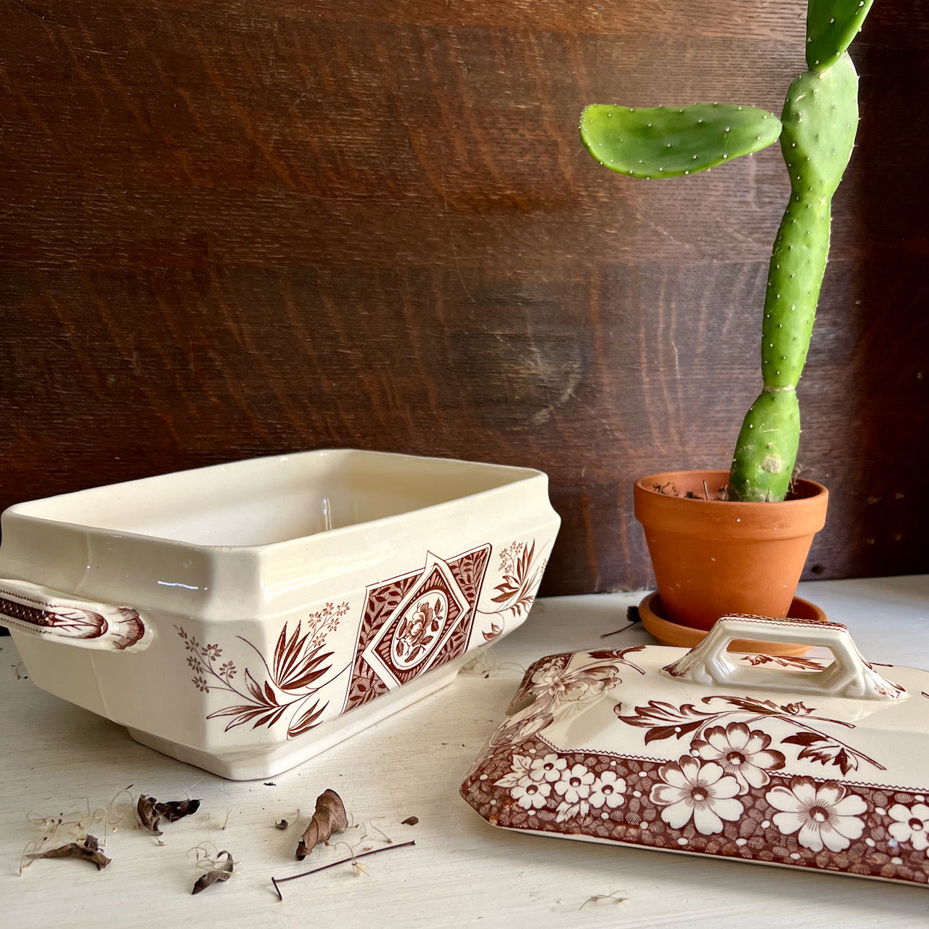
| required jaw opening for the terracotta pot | 8.8cm. |
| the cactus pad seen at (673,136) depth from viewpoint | 65.8cm. |
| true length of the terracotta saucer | 10.3cm. |
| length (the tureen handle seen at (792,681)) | 10.3cm. |
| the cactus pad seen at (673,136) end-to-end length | 10.2cm. |
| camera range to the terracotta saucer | 69.2cm. |
